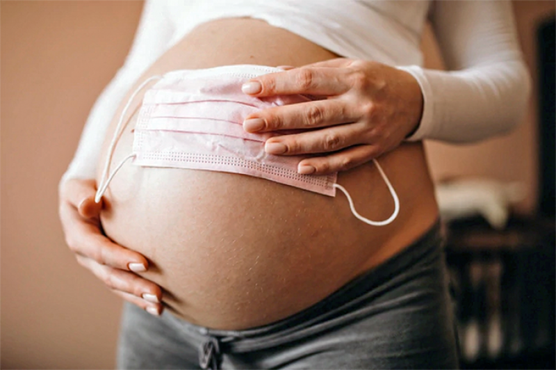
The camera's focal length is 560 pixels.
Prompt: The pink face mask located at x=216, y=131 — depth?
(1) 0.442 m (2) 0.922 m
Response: 1

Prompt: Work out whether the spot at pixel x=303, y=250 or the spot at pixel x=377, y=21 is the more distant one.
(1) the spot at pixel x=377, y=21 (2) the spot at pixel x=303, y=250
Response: 1

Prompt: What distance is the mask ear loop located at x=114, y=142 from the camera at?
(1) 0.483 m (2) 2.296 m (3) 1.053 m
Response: 1

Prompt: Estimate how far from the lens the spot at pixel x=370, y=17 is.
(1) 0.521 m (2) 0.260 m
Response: 1

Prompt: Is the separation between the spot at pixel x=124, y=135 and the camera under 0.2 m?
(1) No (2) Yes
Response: 1

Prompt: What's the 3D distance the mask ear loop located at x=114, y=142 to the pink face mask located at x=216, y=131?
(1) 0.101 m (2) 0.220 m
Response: 1

